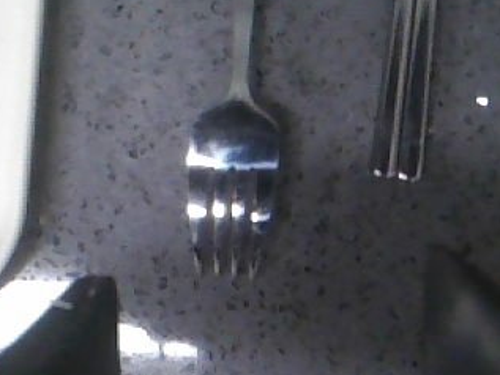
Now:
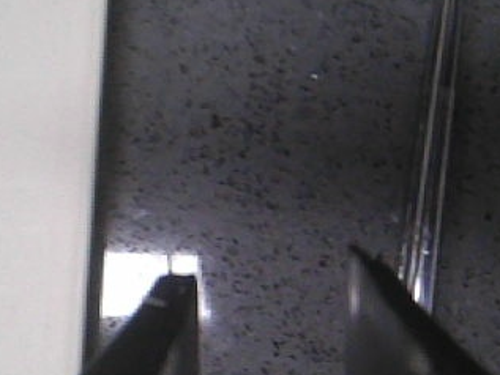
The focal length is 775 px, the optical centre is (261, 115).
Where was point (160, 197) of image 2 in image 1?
out of view
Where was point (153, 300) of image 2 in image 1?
on the gripper
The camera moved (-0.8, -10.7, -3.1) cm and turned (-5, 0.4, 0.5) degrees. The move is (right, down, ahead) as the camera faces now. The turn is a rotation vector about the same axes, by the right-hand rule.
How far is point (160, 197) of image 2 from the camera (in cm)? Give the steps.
In image 1: out of view, so can't triangulate
Depth ≈ 25.0 cm
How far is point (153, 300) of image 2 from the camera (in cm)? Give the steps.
In image 1: it moves with the camera, so can't triangulate
Depth ≈ 10.1 cm
